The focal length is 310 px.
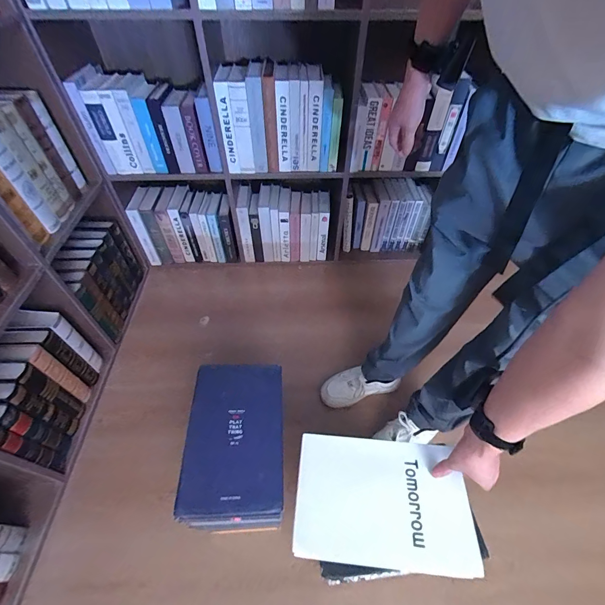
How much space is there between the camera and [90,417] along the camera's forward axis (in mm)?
936

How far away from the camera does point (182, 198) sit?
1214mm

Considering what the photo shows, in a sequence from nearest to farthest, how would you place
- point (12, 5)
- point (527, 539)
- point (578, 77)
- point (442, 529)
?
point (578, 77) → point (442, 529) → point (12, 5) → point (527, 539)

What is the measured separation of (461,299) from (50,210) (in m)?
1.045

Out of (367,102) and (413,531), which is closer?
(413,531)

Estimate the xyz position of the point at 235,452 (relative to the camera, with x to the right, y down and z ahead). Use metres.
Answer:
(-0.120, 0.270, 0.564)

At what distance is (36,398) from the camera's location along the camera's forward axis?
30.19 inches

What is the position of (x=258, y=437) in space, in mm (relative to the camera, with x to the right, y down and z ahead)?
(-82, 252, 587)

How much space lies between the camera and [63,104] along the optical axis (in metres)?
0.830

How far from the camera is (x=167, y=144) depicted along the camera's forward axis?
0.959 metres

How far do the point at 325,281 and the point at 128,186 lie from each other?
846 millimetres

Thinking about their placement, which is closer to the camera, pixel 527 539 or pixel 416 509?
pixel 416 509

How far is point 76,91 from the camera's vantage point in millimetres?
830

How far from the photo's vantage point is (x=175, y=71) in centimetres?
101.6

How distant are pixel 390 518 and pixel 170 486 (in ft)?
2.023

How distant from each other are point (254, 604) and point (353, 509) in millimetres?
429

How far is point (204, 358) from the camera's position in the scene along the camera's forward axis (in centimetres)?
110.7

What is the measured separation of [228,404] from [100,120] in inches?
34.92

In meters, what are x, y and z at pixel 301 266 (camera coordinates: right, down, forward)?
(-0.006, -0.159, 1.370)

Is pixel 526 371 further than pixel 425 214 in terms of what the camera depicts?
No

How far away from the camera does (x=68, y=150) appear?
87.7cm

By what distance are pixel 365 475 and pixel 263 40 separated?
124.1 centimetres

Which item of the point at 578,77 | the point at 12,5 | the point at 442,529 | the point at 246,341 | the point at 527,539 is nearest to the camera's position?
the point at 578,77
